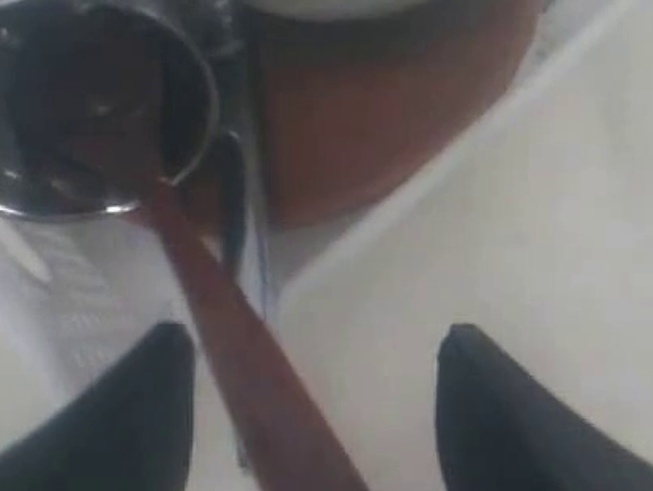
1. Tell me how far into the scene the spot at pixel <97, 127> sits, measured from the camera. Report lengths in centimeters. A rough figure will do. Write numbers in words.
Nineteen centimetres.
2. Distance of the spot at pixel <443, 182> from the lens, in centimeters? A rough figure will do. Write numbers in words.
Twenty-seven centimetres.
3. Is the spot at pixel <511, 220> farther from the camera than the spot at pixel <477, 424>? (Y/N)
Y.
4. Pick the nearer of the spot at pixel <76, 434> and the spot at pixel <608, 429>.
The spot at pixel <76, 434>.
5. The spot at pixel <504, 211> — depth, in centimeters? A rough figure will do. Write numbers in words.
Twenty-six centimetres.
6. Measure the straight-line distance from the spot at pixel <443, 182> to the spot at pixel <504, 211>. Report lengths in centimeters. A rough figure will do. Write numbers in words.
Two centimetres.
